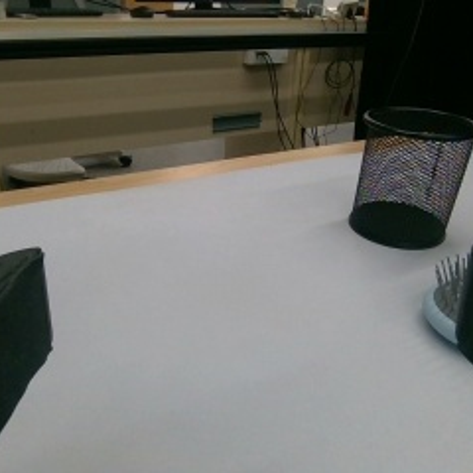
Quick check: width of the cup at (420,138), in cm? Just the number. 7.4
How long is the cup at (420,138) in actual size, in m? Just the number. 0.126
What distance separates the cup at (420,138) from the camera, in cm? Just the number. 31.0
